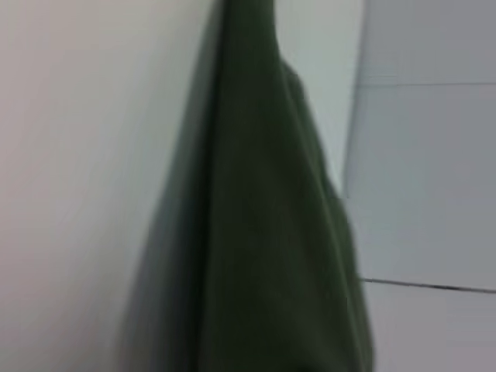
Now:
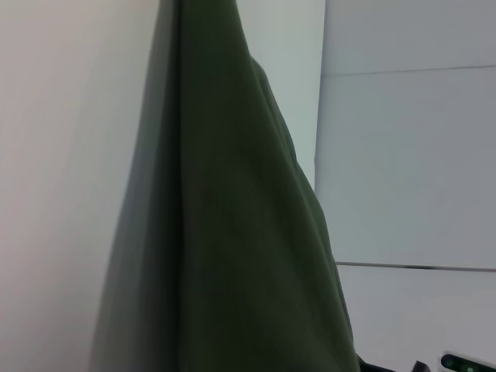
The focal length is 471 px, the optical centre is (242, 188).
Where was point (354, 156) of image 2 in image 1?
[392, 170]
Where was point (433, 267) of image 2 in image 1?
[473, 291]
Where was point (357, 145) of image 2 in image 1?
[396, 159]
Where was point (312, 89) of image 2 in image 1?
[351, 100]
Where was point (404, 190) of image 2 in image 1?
[445, 208]
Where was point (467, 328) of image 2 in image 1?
out of view
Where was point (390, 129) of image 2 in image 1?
[431, 143]
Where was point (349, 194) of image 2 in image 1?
[385, 210]
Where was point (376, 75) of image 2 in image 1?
[419, 87]
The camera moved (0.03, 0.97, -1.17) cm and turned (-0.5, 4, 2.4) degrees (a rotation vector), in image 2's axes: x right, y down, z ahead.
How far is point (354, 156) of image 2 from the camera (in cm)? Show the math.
Match in image 1: (392, 170)
Lens distortion: small
Corrected for the turn = (392, 170) rotated by (0.5, -4, -2.4) degrees = (356, 161)
Shift in y = 161 - 156 = 5 px, too small to triangulate
Depth by eye ≈ 86.4 cm
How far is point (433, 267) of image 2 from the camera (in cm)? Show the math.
Match in image 1: (473, 291)
Lens distortion: small
Corrected for the turn = (473, 291) rotated by (0.5, -4, -2.4) degrees = (437, 275)
Shift in y = 275 - 267 = 8 px, too small to triangulate
Depth by eye ≈ 77.5 cm
